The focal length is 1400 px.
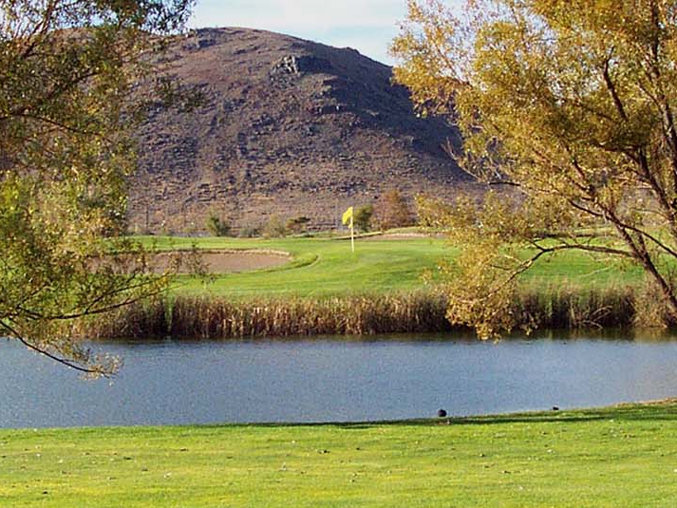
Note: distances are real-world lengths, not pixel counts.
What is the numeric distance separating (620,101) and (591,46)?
105 cm

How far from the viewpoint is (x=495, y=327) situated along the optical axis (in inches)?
935

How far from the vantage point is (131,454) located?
15.1m

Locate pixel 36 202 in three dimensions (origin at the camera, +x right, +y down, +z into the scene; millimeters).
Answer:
(-4351, -739, 20294)

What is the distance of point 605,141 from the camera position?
21076mm

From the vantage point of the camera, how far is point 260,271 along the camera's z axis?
51.3 meters

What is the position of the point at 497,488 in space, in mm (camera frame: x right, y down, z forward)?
(1251, 1848, 11027)

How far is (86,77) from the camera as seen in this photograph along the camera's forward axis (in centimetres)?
2011

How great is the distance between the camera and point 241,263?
183 feet

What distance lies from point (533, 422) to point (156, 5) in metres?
8.18

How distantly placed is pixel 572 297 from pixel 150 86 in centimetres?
2023

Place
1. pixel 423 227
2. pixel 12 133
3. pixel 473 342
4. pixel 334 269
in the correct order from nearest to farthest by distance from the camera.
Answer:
1. pixel 12 133
2. pixel 423 227
3. pixel 473 342
4. pixel 334 269

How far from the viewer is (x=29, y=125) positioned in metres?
20.2

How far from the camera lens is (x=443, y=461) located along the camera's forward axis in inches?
545

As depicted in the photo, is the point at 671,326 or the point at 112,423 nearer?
the point at 112,423

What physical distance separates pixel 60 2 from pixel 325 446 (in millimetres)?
8109

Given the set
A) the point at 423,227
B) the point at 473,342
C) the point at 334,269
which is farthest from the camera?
the point at 334,269

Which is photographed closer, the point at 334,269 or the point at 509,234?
the point at 509,234

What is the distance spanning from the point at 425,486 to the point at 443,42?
12323 millimetres

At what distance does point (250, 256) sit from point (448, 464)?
147ft

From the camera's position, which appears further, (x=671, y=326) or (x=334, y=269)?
(x=334, y=269)

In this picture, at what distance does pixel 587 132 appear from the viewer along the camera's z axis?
20.9 meters

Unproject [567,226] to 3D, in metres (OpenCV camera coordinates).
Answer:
(3.75, -0.45, 22.88)
